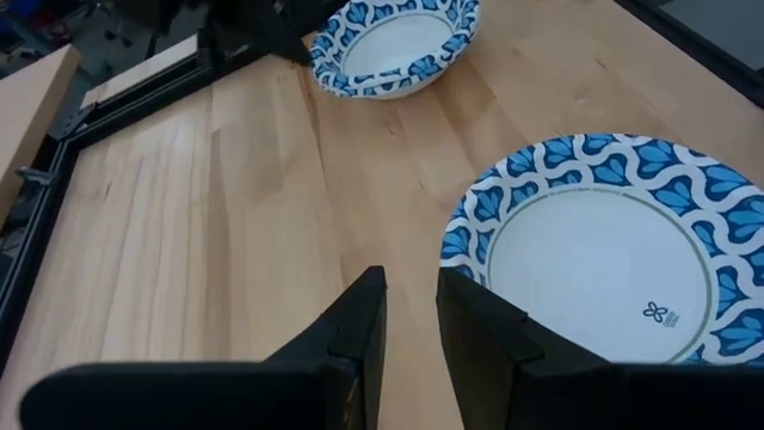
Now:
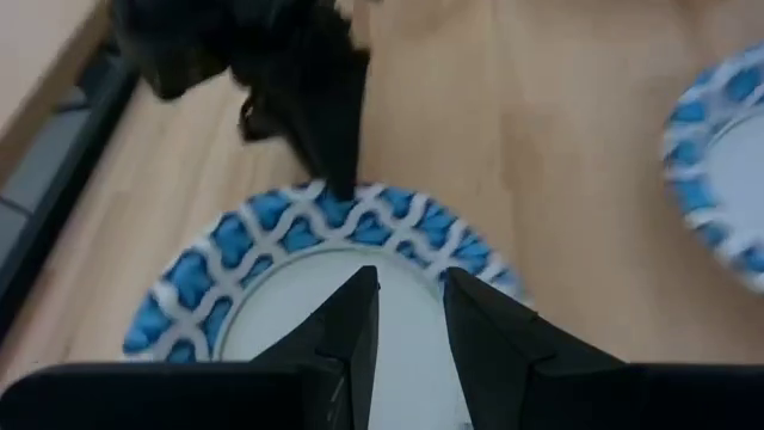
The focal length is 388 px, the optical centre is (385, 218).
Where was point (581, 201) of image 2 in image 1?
[411, 326]
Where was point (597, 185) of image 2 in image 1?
[420, 308]
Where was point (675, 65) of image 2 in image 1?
[458, 179]
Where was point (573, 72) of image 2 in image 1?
[387, 204]
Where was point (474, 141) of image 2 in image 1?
[321, 291]
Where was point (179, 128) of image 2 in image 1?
[70, 344]
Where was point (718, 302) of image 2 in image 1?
hidden
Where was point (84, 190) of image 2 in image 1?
out of view
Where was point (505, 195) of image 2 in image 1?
hidden
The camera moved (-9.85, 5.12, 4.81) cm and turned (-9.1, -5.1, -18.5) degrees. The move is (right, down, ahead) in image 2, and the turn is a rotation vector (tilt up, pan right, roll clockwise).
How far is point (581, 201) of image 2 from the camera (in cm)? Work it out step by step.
In image 1: (411, 326)
Lens distortion: small
Corrected for the turn = (411, 326) rotated by (9.1, 5.1, 18.5) degrees = (419, 271)
Shift in x = 419 − 581 = -162 px
Pixels from centre = 419 − 385 = 34 px
Depth = (focal length × move right − pixels from centre × move ahead) ÷ shift = (388 × (-9.85) − 34 × 4.81) ÷ (-162) = (-3821.8 − 163.54) ÷ (-162) = -3985.34 ÷ (-162) = 24.6 cm
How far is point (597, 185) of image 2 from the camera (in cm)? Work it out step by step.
In image 1: (420, 308)
Lens distortion: small
Corrected for the turn = (420, 308) rotated by (9.1, 5.1, 18.5) degrees = (433, 258)
Shift in x = 433 − 597 = -164 px
Pixels from centre = 433 − 385 = 48 px
Depth = (focal length × move right − pixels from centre × move ahead) ÷ shift = (388 × (-9.85) − 48 × 4.81) ÷ (-164) = (-3821.8 − 230.88) ÷ (-164) = -4052.68 ÷ (-164) = 24.7 cm
